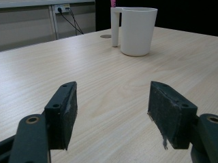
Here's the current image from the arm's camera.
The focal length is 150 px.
Query: Guess how far the cup at (136,30) is from the lens. (in centimetres) A rough figure will do.
Result: Roughly 31 cm
Query: Guess how far point (12,104) is from the lens. (in centimetres) A rough figure will do.
Result: Roughly 20 cm
Query: Guess how far point (159,90) is from the lens. (in centimetres) A rough figure will do.
Result: Roughly 9 cm
Query: Guess how far point (36,19) is from the lens. (in centimetres) A rough figure will do.
Result: Roughly 138 cm
Query: Guess how far point (38,102) is from the lens. (in centimetres) A rough figure will do.
Result: Roughly 20 cm
Query: Guess how far point (119,50) is from the lens. (in centimetres) A rough figure will do.
Result: Roughly 39 cm
Query: How far is point (48,34) from where the picture was taken (centimetres)? A rough figure will do.
Result: Roughly 152 cm
Query: I'd like the distance from the camera to point (123,37). (in centimetres) A rough figure will do.
Result: Roughly 34 cm
